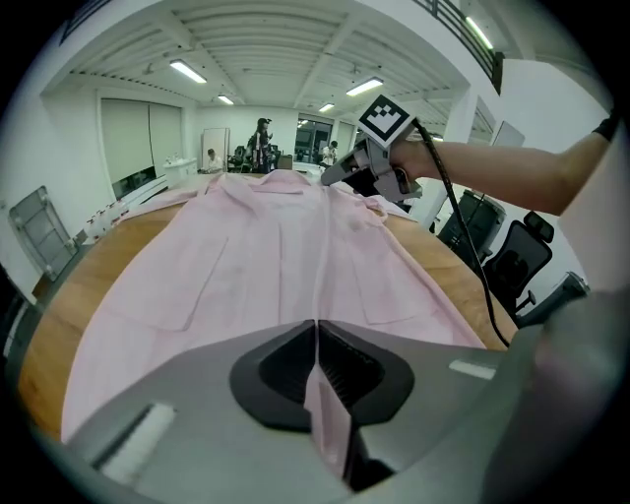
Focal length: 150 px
the point at x=270, y=319 distance from the point at x=356, y=335 (centimetres): 10.2
sensor-to-point at x=194, y=214 distance (centimetres): 27.6
sensor-to-point at x=218, y=245 distance (centimetres): 22.4
the point at x=393, y=132 z distance from camera (centimetres): 15.6
the point at x=415, y=167 camera range (centimetres): 19.2
